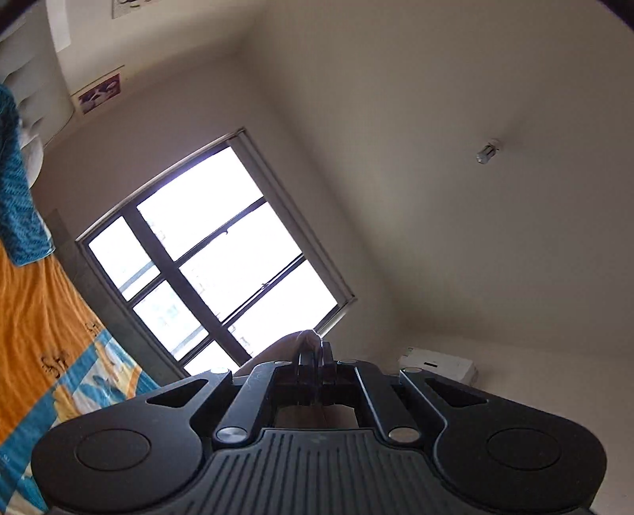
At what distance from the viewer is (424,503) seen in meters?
0.040

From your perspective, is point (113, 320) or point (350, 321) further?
point (350, 321)

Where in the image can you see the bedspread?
(43, 317)

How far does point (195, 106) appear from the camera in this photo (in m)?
2.084

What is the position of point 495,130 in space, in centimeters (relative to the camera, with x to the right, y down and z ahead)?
(98.9, -84.1, 129.5)

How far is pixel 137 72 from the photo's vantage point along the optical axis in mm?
1520

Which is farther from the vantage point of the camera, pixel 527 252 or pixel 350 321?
pixel 350 321

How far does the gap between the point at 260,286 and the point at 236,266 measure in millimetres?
280

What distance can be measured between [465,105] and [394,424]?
1826 millimetres

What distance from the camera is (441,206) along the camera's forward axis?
1.959 meters

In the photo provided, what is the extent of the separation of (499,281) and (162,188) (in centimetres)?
277.0

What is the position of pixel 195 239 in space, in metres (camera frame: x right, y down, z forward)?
(-1.042, -0.324, 2.288)

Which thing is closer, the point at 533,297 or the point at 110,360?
the point at 110,360

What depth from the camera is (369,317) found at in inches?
120.06

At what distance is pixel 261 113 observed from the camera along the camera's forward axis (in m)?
2.416

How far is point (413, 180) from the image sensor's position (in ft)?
6.529

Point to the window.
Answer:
[209, 253]

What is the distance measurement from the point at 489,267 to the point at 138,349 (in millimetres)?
2718

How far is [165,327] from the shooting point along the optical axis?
216.0cm
